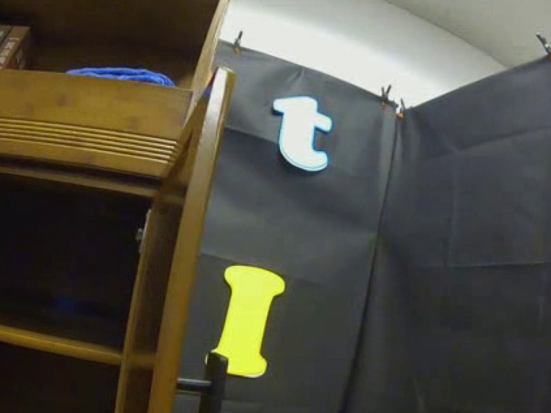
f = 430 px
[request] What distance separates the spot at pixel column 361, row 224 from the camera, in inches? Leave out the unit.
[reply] 47.1
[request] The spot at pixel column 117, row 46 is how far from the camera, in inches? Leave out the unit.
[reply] 36.9
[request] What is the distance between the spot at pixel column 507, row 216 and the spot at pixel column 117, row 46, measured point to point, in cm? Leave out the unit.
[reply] 102.3
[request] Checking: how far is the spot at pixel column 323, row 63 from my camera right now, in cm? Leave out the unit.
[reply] 148.2
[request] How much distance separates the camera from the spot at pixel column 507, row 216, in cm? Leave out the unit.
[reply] 82.8
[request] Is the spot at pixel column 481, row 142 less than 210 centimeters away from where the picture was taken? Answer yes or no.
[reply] Yes.
